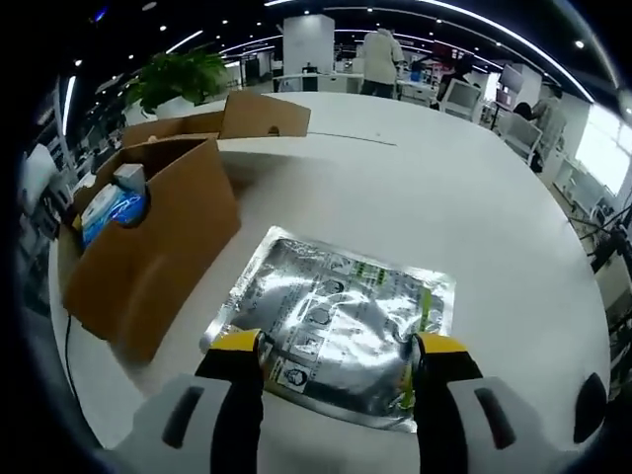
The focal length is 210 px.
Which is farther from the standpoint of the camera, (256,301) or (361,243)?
(361,243)

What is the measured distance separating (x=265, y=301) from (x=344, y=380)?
0.241 ft

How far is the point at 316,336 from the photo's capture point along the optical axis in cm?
11.4

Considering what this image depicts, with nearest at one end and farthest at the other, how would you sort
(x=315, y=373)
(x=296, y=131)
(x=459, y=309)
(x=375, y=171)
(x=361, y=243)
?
(x=315, y=373) → (x=459, y=309) → (x=361, y=243) → (x=296, y=131) → (x=375, y=171)

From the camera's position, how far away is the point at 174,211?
4.03 inches

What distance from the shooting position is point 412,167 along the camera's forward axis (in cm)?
27.1

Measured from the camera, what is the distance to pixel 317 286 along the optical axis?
0.468ft

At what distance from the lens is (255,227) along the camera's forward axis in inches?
7.20

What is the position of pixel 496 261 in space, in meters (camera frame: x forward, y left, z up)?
(0.162, -0.166, -0.020)

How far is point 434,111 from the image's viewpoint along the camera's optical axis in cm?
65.1

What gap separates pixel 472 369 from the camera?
0.204 ft

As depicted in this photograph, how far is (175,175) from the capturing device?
95 millimetres

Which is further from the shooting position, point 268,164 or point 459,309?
point 268,164

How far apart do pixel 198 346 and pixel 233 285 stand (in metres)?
0.054

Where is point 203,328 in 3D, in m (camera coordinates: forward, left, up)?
(0.118, 0.091, -0.062)

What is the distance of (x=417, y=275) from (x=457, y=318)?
4.8 cm

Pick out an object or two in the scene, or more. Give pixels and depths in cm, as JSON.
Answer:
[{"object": "silver foil pouch", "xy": [336, 321], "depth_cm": 12.3}]

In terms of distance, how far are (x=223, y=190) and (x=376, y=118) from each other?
45.5 centimetres
